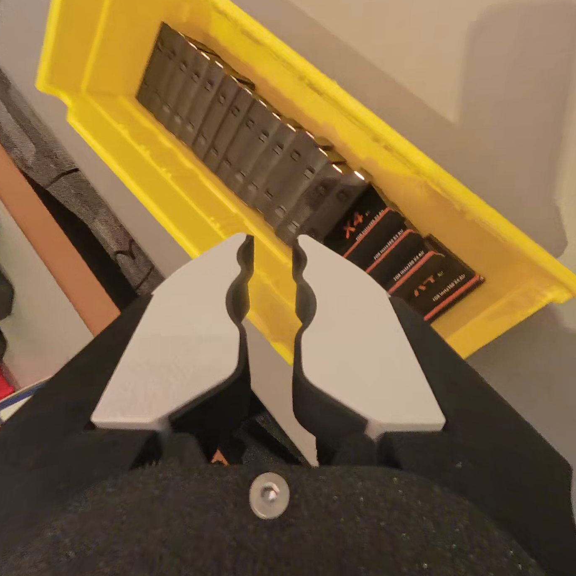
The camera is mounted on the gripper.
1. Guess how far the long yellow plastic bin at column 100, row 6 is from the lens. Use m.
It's 0.184 m away.
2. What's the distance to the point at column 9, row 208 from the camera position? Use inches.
Depth: 11.0 in.
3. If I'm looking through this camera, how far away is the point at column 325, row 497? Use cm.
Looks like 5.2 cm.
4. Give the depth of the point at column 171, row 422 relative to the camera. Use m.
About 0.064 m.
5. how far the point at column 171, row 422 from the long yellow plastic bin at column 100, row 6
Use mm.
It's about 245 mm.
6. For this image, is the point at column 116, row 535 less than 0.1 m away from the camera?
Yes
